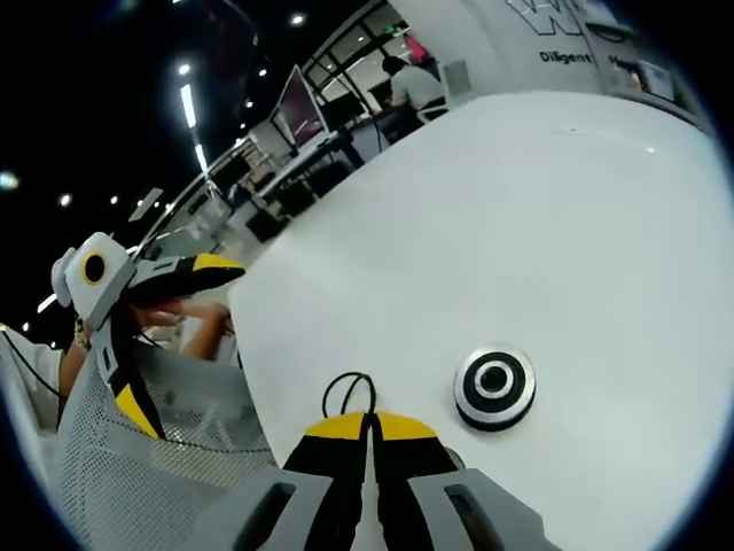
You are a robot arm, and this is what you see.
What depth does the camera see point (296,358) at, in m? About 0.21 m
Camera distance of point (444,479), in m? About 0.05 m
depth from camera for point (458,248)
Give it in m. About 0.20 m
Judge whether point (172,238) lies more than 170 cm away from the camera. Yes
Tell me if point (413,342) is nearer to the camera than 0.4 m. Yes
